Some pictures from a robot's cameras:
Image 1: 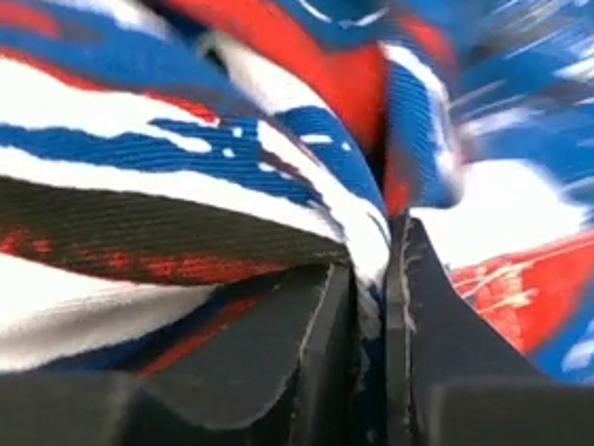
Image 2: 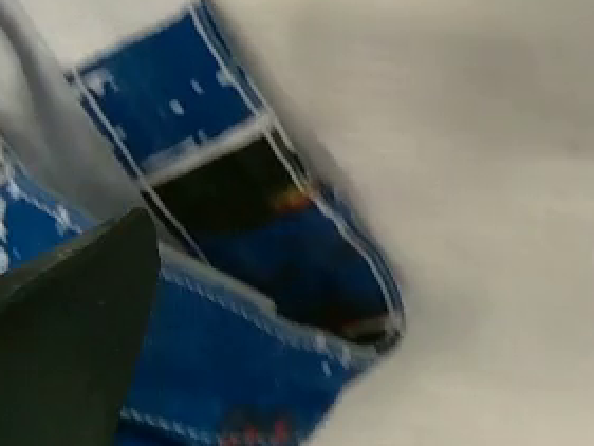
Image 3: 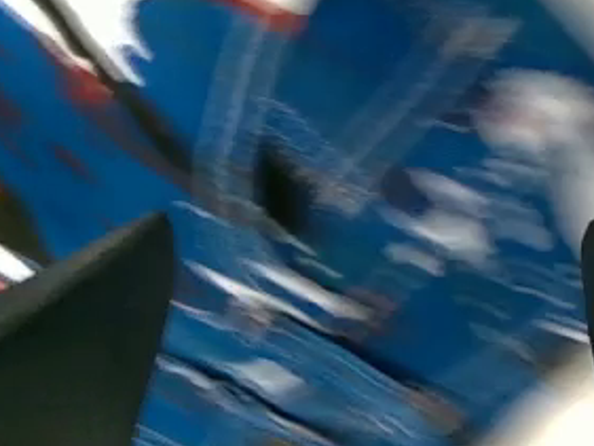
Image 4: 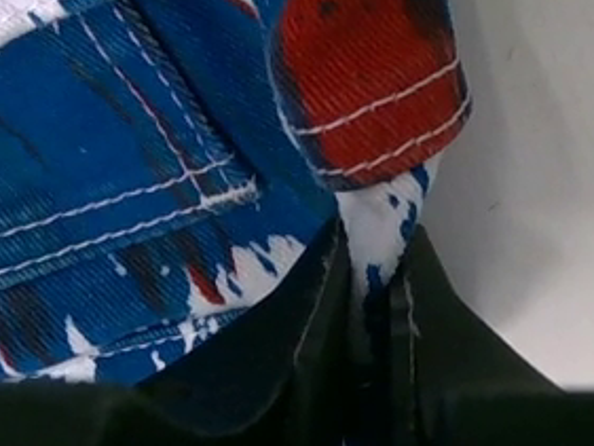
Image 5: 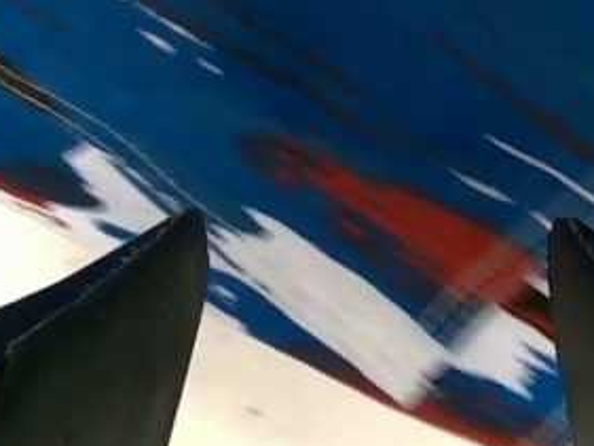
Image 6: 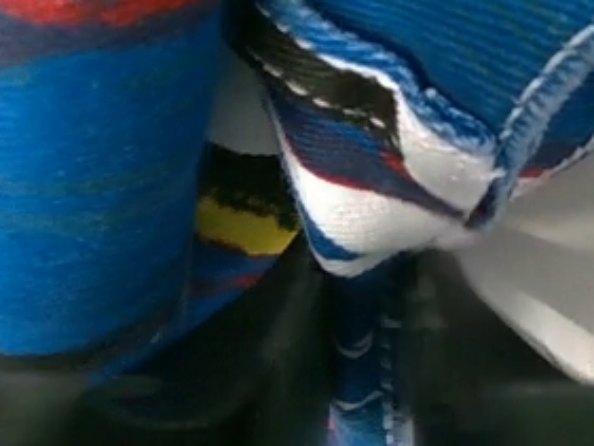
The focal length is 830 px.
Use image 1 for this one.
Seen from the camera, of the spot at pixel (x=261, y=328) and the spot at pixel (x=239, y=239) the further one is the spot at pixel (x=239, y=239).
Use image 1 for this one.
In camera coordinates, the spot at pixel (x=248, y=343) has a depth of ninety-two millimetres.
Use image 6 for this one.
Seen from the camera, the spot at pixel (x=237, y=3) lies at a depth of ninety-four millimetres.
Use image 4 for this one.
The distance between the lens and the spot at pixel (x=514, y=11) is one hundred twenty-six millimetres.
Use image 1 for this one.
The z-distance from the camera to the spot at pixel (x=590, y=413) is thirty-four millimetres.
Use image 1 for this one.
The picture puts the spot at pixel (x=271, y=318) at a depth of ninety-nine millimetres.
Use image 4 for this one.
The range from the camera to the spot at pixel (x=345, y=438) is one hundred twenty-eight millimetres.
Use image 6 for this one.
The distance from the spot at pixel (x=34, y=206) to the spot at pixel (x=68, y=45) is nineteen millimetres.
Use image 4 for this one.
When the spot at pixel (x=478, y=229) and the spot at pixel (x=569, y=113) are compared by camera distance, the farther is the spot at pixel (x=478, y=229).
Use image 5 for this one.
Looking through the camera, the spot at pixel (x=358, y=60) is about one hundred eighty-eight millimetres away.
